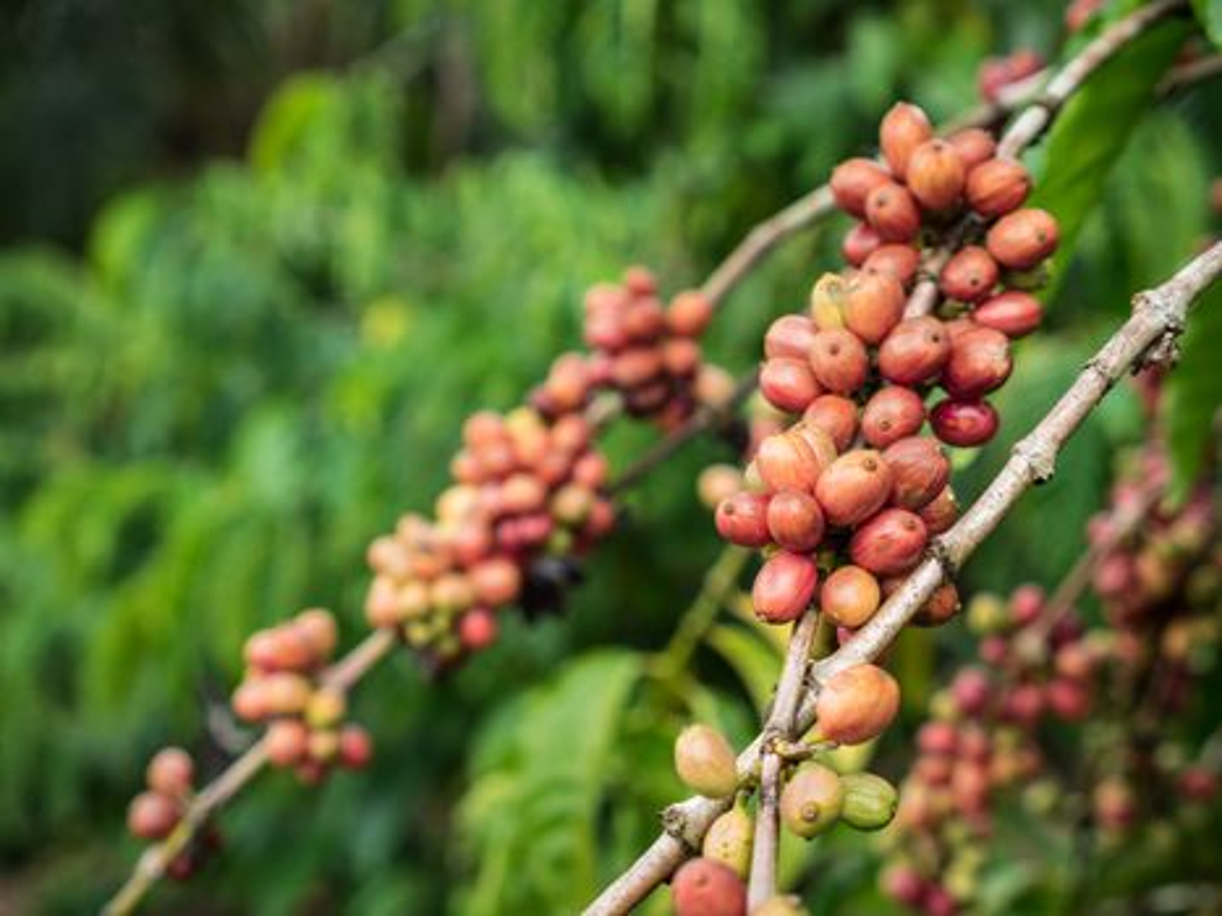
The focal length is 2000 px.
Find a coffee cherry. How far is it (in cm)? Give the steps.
Location: (856, 705)
Opposite edges: (820, 731), (893, 679)
Span in the image = sqrt((893 - 820)^2 + (731 - 679)^2) = 90 px
Real span ≈ 1.4 cm
Distance = focal length * real span / span in the image = 2000 * 1.4 / 90 = 31.1 cm
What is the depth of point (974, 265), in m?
0.375
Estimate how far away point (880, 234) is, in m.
0.384
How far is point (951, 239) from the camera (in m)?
0.387
